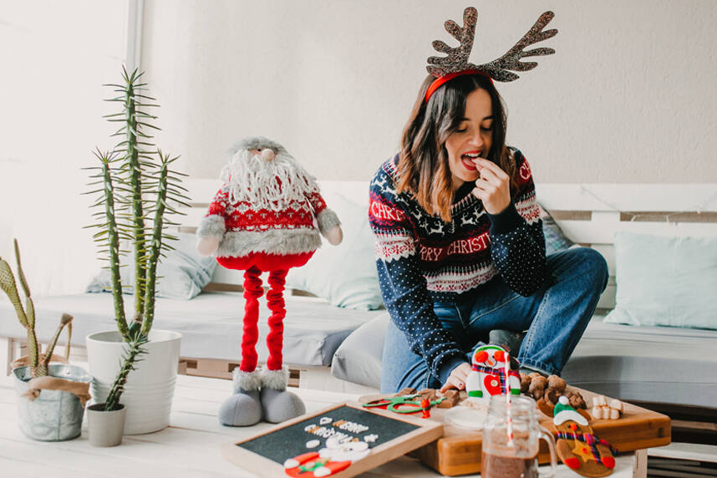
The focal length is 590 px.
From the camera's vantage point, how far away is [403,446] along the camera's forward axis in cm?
66

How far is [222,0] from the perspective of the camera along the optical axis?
2.51m

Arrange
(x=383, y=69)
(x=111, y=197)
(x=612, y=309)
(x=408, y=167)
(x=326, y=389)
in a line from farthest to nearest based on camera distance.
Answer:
(x=383, y=69) → (x=612, y=309) → (x=326, y=389) → (x=408, y=167) → (x=111, y=197)

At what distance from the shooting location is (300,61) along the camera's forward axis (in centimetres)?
241

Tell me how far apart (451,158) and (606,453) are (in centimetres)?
61

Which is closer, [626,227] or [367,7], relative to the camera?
[626,227]

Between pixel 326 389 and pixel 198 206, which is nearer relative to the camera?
pixel 326 389

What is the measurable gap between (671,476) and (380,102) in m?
1.58

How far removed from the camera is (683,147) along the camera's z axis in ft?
6.49

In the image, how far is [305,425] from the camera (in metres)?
0.75

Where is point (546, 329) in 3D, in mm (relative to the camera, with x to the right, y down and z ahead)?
(358, 172, 1113)

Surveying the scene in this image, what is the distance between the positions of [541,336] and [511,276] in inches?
5.1

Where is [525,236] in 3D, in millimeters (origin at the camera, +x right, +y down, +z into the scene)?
(325, -6, 1143)

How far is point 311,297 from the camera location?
2.19m

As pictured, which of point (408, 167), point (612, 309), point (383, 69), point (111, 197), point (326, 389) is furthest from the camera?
point (383, 69)

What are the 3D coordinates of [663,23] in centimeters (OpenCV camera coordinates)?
(104, -73, 199)

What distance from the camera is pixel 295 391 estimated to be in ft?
3.42

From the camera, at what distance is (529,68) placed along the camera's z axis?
44.7 inches

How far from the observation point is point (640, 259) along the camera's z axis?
1708mm

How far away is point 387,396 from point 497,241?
17.5 inches

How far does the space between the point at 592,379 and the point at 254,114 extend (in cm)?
174

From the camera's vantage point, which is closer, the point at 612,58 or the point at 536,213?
the point at 536,213

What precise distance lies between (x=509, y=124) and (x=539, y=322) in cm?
121
